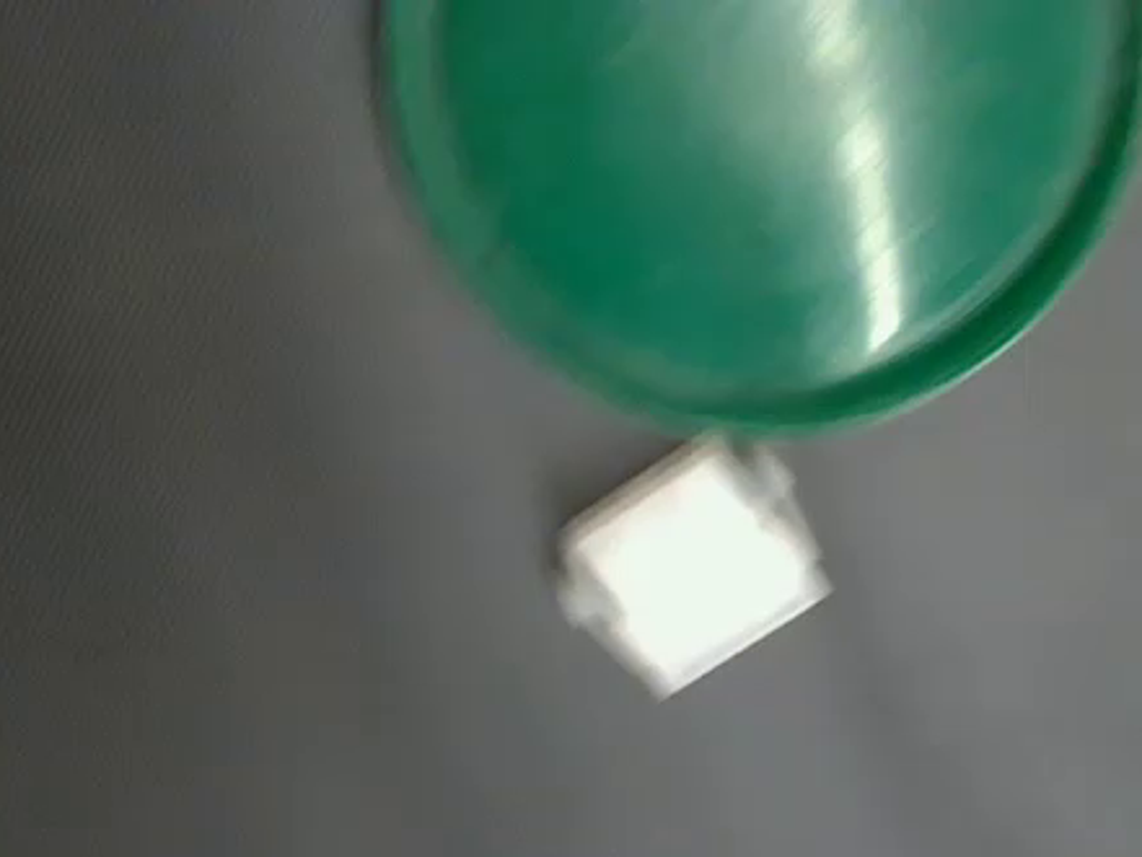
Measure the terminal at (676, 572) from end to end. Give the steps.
Real size ≈ 3.3 cm
Edges: (589, 631), (793, 494)
Size in the image = sqrt((793 - 589)^2 + (631 - 494)^2) = 246 px
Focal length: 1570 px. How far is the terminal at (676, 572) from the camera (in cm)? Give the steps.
Depth = focal length * real size / size in the image = 1570 * 3.3 / 246 = 21.1 cm
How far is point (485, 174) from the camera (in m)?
0.18
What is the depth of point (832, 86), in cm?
18.3
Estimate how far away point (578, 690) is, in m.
0.21
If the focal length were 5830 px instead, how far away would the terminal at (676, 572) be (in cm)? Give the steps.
Depth = focal length * real size / size in the image = 5830 * 3.3 / 246 = 78.2 cm
